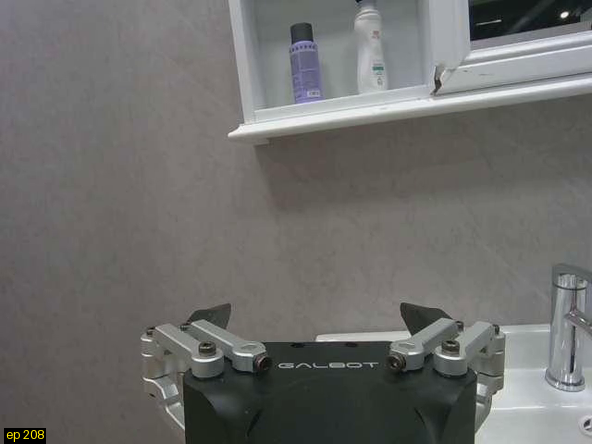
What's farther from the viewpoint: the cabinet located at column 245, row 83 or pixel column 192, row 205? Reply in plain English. Pixel column 192, row 205 is further away.
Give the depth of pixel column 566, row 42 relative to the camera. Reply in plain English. Pixel column 566, row 42 sits about 0.432 metres away.
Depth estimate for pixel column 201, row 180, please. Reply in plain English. About 0.659 metres from the camera.
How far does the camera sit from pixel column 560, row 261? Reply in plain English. Maybe 0.595 metres.
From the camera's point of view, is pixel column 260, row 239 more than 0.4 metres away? yes
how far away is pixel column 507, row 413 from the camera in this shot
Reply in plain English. It's about 0.532 metres away.
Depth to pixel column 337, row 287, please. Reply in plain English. Close to 0.663 metres.
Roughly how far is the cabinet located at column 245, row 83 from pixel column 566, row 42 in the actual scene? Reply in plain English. Roughly 0.414 metres in a straight line.
